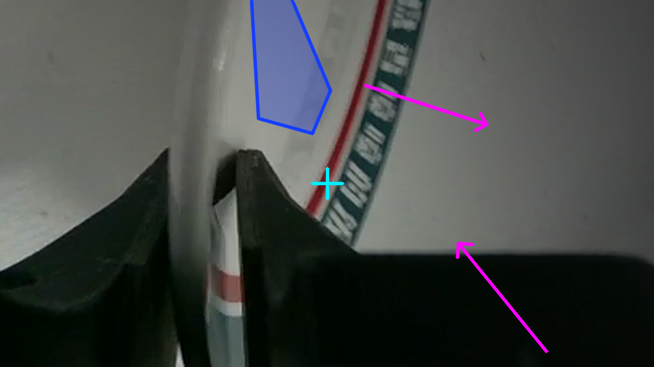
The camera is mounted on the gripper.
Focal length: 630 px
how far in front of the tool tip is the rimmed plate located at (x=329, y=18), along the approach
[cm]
roughly 8.7 centimetres
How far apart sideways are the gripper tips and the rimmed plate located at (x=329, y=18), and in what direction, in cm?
right: 4.0 centimetres
